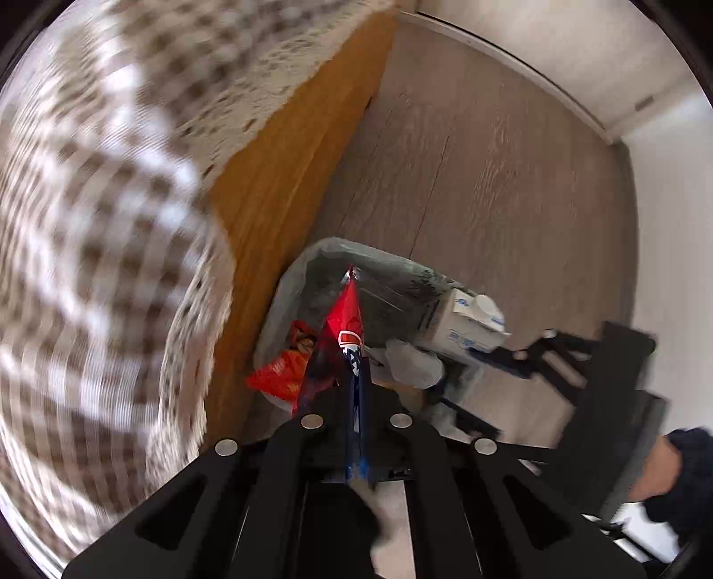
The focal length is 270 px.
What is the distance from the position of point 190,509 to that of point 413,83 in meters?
0.802

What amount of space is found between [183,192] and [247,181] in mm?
79

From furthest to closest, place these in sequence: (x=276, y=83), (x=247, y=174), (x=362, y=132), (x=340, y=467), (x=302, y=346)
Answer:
(x=362, y=132) → (x=302, y=346) → (x=247, y=174) → (x=276, y=83) → (x=340, y=467)

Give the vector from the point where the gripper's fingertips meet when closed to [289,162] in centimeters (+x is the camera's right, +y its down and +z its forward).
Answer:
(-4.7, -13.8, 5.5)

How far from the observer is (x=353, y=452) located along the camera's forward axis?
0.236ft

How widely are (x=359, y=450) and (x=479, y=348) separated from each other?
25.6 centimetres

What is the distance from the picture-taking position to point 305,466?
0.207 feet

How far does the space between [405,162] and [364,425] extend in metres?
0.562

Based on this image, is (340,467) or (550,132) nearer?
(340,467)

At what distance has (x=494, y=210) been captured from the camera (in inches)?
21.07

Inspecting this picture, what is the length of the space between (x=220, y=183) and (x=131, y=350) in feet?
0.261

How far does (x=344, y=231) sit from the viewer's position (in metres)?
0.510

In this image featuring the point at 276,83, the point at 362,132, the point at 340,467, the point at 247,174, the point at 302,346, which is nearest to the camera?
the point at 340,467

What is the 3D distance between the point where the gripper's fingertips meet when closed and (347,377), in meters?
0.023

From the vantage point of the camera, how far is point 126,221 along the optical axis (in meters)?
0.052

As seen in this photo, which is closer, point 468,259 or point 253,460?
point 253,460

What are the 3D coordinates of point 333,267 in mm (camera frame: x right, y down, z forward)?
(-25, -41, 352)

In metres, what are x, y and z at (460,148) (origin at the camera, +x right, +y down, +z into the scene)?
(0.252, -0.350, 0.534)

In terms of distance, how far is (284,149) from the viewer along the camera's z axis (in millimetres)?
161

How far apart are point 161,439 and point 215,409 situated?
0.134 metres

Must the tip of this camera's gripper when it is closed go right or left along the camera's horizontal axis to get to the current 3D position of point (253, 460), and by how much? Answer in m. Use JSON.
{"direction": "left", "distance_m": 0.029}

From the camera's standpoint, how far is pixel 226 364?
0.702ft

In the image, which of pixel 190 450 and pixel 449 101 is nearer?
pixel 190 450

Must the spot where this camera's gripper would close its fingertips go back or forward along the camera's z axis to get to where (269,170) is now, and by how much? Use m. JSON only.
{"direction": "forward", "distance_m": 0.024}

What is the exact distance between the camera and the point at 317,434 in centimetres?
7.3

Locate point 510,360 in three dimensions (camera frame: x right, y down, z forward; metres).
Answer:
(0.122, 0.047, 0.184)

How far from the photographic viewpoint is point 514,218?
539mm
